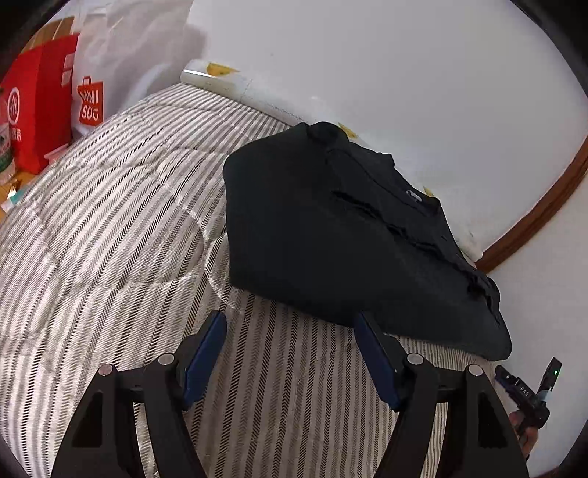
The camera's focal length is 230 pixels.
The surface at (251, 223) vs the surface at (356, 74): is the first one farther from the camera? No
Is the surface at (154, 245) in front of the surface at (419, 417), as seen from the camera? No
If I'm looking through this camera, how far away is the surface at (169, 315)? No need to be exact. The camera is 10cm from the surface at (169, 315).
what is distance of the surface at (193, 302) to the camera
No need to be exact. 12cm.
What's the distance between the surface at (154, 245) and the surface at (169, 315)? No need to be exact. Straight line: 4cm.
What is the depth value of the surface at (242, 285)? No need to be exact. Approximately 13cm.
For the log: distance between the surface at (251, 223) and the surface at (419, 417)? No need to be exact. That's roughly 13cm.
